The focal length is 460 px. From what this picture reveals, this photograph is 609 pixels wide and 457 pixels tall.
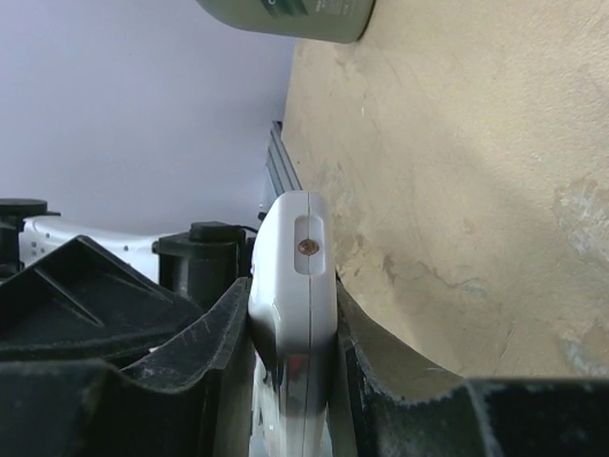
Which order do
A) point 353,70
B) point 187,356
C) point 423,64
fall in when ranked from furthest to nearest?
point 353,70 > point 423,64 > point 187,356

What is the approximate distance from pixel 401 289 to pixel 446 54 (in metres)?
0.14

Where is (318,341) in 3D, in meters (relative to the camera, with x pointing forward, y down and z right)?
(0.102, 0.025, 0.003)

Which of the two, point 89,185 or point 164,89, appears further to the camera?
point 89,185

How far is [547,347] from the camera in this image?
0.18 meters

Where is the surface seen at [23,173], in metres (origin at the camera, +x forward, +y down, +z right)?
(0.661, -0.082, -0.417)

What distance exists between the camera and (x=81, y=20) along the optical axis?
565 mm

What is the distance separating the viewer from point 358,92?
0.38 m

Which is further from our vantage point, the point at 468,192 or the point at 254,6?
the point at 254,6

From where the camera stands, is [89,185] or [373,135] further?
[89,185]

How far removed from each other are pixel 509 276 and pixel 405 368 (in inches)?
5.63

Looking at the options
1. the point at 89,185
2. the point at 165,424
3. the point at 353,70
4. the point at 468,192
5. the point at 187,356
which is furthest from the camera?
the point at 89,185

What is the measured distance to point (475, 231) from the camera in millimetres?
225

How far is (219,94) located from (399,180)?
42.8 centimetres

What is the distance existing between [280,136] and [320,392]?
1.944 ft

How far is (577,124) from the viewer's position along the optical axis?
0.553ft

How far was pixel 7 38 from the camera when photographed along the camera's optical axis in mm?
560

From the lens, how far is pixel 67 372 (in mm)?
35

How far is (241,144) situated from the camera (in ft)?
2.32

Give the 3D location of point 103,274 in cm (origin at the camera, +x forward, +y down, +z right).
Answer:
(19.3, 2.0, -8.7)

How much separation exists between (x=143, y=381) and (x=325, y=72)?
443 millimetres

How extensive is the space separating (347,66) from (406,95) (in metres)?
0.13

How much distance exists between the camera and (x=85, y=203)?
0.71 m
